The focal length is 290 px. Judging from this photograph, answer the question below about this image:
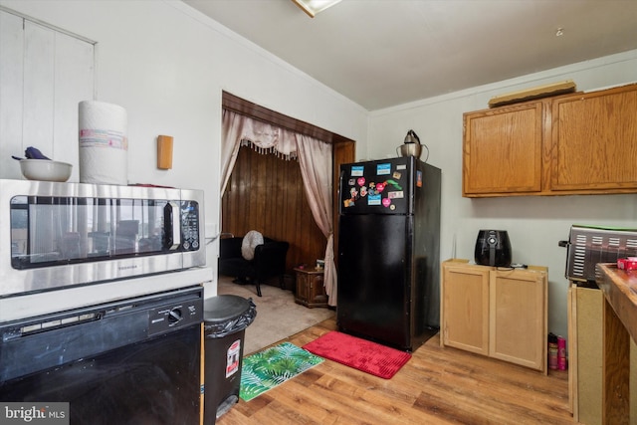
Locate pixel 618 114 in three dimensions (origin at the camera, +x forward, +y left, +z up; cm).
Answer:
(204, -210, 68)

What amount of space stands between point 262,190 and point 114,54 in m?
3.72

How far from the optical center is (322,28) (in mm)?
2035

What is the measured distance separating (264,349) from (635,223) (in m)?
3.12

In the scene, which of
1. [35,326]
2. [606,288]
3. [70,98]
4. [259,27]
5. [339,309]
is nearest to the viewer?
[35,326]

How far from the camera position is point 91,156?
3.40 ft

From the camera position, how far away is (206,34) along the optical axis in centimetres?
196

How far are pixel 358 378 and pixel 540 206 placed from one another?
2.18 m

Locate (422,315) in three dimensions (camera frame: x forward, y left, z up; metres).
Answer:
(2.74, -0.97, -0.96)

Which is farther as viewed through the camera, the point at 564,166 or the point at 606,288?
the point at 564,166

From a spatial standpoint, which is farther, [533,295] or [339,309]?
[339,309]

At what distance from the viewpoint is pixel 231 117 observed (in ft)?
8.18

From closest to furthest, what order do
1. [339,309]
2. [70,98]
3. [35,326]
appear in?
[35,326]
[70,98]
[339,309]

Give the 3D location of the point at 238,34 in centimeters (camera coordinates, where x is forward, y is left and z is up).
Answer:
(214, 59, 131)

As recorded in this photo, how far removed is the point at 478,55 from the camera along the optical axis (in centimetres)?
236

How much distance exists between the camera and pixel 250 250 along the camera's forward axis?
4.52m

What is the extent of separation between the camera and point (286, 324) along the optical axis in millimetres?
3129

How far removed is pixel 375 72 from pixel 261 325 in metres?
2.74

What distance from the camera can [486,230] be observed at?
259 cm

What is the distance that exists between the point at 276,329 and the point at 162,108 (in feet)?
7.40

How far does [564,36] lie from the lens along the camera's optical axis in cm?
209

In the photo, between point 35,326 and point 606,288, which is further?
point 606,288

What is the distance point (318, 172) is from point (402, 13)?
5.81 feet
